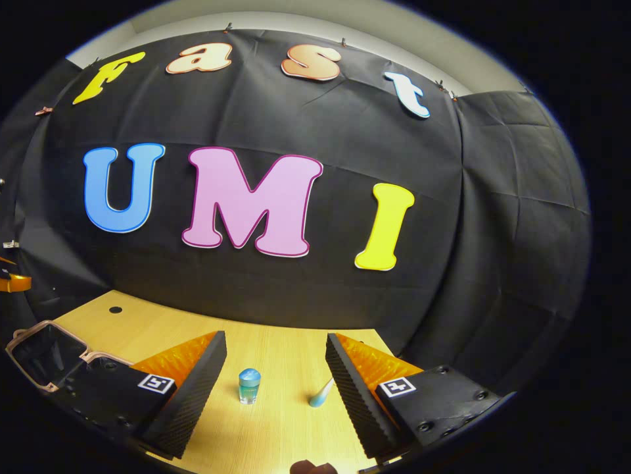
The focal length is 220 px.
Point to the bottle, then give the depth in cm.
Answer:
[249,386], 27.8 cm

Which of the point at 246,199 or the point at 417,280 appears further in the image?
the point at 417,280

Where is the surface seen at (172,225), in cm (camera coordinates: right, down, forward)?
(-39.9, -4.1, 49.2)

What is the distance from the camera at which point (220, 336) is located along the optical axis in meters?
0.118

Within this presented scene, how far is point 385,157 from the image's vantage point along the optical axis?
59.3 centimetres

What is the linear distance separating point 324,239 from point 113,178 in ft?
2.294

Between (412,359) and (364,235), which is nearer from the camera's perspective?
(364,235)

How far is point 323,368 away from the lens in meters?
0.499

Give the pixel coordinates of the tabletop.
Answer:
(275, 428)

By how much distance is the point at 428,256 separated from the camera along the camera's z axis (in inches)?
27.93

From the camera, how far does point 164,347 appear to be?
402 mm

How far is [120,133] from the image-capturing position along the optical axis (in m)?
0.360

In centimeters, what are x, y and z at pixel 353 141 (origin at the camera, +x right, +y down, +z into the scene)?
(12.4, -31.7, 56.2)

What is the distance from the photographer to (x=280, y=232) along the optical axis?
0.567 meters

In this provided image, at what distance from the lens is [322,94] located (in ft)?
1.674

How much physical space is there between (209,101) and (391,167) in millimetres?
599

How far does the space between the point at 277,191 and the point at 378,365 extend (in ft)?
1.689

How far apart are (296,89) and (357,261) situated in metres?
0.635

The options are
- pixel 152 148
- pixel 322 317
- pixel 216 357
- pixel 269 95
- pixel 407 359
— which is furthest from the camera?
pixel 407 359
